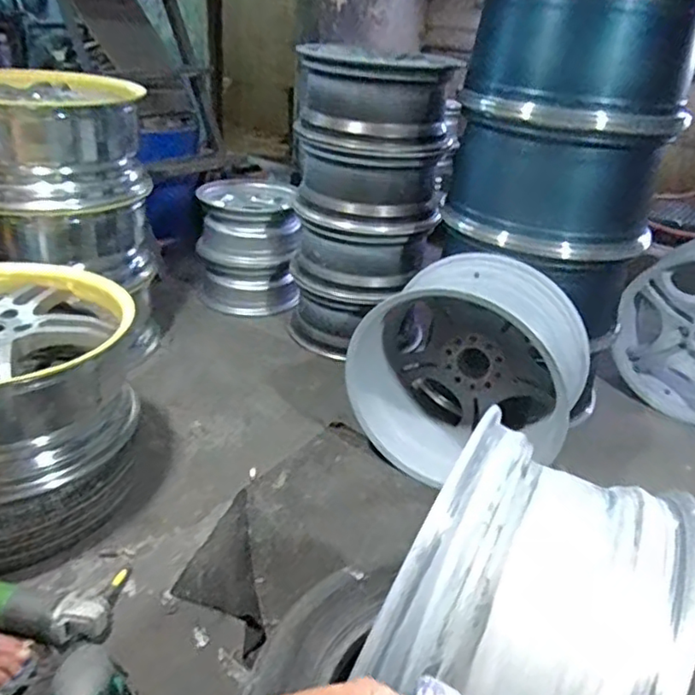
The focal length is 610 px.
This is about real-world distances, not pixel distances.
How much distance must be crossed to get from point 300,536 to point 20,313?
68.5cm

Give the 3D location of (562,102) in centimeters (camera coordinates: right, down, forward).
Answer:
(44.3, -50.7, 125.4)

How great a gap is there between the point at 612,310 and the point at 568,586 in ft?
3.44

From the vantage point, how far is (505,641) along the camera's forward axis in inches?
19.01

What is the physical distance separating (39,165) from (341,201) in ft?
2.40

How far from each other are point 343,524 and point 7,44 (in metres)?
1.70

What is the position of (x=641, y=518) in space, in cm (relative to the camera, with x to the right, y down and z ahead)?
(26.3, 15.3, 54.4)

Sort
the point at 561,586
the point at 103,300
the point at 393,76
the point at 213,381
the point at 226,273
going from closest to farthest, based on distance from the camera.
1. the point at 561,586
2. the point at 103,300
3. the point at 393,76
4. the point at 213,381
5. the point at 226,273

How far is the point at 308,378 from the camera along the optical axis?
1603mm

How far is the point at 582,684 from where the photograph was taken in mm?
454

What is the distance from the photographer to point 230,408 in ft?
4.91

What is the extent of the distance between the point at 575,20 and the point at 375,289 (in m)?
0.80

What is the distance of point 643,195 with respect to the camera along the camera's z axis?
4.221ft

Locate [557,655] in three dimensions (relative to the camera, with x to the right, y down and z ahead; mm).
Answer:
(161, 237, 467)

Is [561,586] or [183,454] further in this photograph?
[183,454]

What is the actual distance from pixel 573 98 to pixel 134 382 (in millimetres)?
1197

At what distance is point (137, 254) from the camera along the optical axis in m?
1.63

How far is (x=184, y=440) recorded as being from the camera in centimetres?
138.4

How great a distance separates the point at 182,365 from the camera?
1.68 meters

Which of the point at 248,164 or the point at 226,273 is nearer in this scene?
the point at 226,273

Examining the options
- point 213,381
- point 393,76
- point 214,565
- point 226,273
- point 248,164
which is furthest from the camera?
point 248,164

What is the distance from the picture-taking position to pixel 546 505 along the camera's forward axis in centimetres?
56.2

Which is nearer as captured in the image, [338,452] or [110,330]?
[110,330]
